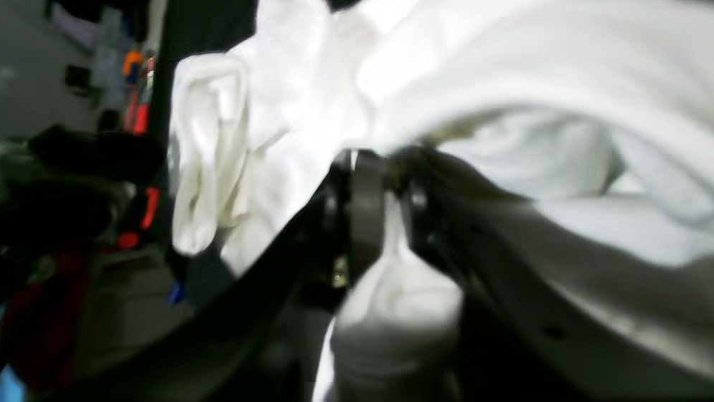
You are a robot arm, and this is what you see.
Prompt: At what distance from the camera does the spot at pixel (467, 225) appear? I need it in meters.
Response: I'd estimate 0.081 m.

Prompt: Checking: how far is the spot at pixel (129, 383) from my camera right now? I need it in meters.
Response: Close to 0.051 m.

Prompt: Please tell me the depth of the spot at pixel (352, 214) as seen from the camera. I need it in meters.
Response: The depth is 0.094 m.

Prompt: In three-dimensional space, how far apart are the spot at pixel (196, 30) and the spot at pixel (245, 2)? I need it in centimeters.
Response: About 11.6 cm, straight-line.

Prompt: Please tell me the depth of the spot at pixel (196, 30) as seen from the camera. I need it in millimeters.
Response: Somewhere near 398 mm.

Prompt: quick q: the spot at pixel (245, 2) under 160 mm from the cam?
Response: no

